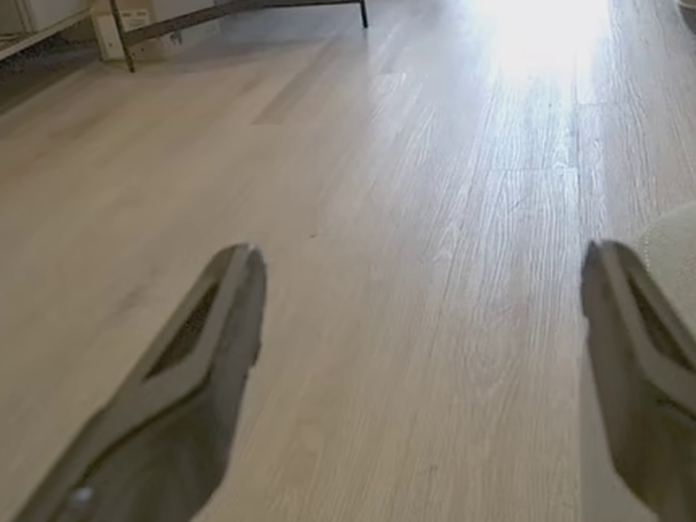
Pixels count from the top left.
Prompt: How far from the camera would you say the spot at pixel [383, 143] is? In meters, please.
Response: It's 1.566 meters away.

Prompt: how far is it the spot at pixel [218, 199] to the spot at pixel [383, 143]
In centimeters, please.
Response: Around 34.0 centimeters, point to point.

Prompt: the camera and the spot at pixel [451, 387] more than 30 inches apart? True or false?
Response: True

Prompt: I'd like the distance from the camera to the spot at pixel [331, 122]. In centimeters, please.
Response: 171.5 centimeters, roughly.

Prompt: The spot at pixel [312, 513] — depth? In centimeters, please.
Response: Its depth is about 80.8 centimeters.

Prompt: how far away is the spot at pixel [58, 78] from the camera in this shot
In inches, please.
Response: It's roughly 95.9 inches from the lens.

